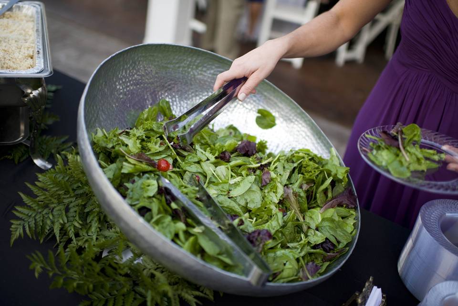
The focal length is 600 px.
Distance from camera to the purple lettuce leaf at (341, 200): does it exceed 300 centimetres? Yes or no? no
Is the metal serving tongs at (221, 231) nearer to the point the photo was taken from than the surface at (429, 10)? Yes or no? yes
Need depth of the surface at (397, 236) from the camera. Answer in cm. 119.1 centimetres
